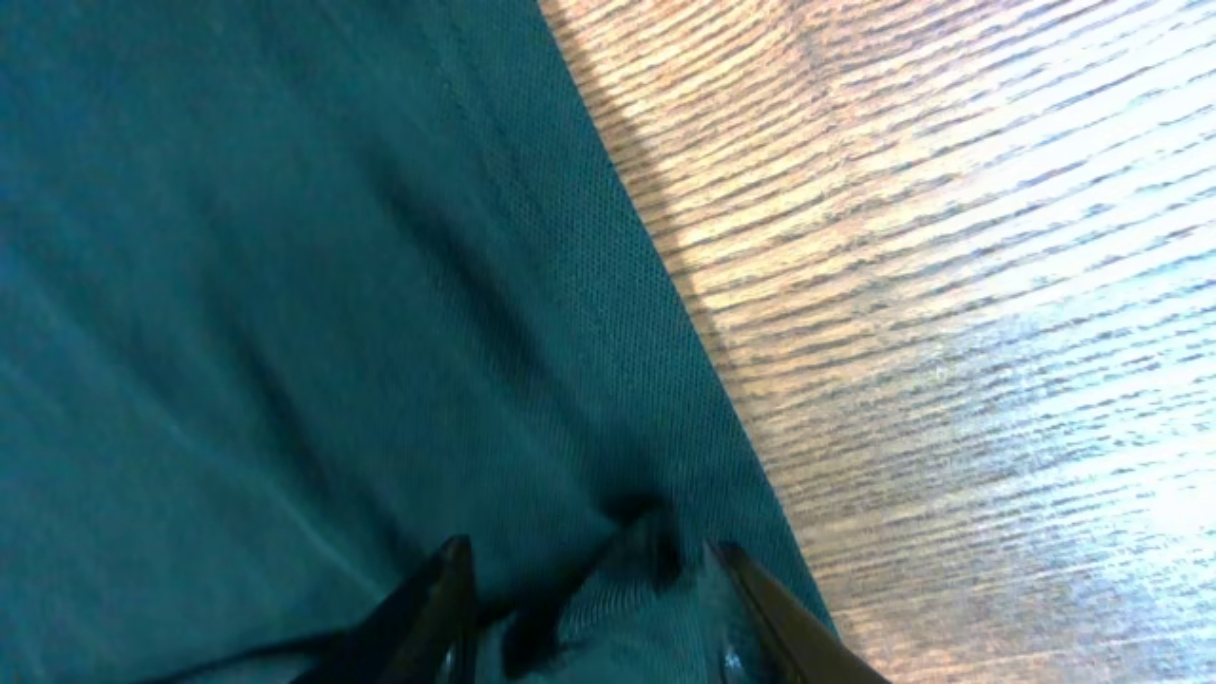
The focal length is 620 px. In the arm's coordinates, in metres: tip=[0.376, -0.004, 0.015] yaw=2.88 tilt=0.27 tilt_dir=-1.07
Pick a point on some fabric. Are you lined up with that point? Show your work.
Fabric: at (352, 358)
Spot straight below the gripper: (625, 495)
Gap right in the image ≈ -0.058 m
Gap up in the image ≈ 0.023 m
Image right, in the arm's axes = (cos(yaw), sin(yaw)) = (cos(2.88), sin(2.88)) = (-0.966, 0.259)
Image up, in the arm's axes = (-sin(yaw), cos(yaw)) = (-0.259, -0.966)
Move = gap right × image right + gap up × image up = -0.058 × (-0.966, 0.259) + 0.023 × (-0.259, -0.966) = (0.050, -0.037) m
Target = tip + move = (0.376, -0.004) + (0.050, -0.037) = (0.426, -0.041) m
Length of the move = √(0.050² + (-0.037)²) = 0.062 m
Lined up (within 0.02 m)? 0.062 ≥ 0.02, so no
